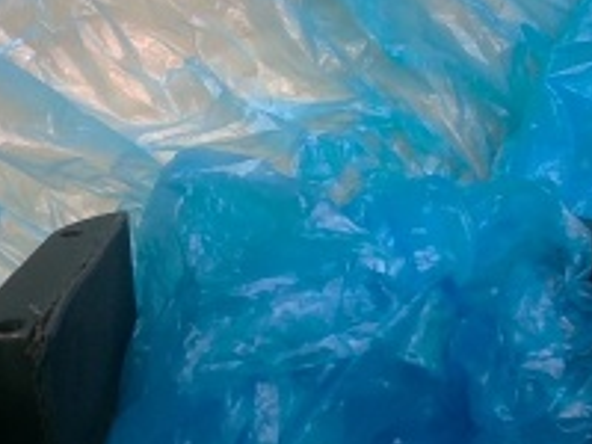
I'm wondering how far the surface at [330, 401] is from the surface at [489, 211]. about 3.7 cm
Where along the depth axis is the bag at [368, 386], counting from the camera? about 8.3 cm
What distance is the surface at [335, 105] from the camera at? about 15.9 cm
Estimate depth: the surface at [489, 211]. about 9.5 cm
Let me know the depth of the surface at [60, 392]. about 7.6 cm
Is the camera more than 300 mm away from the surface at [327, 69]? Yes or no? no
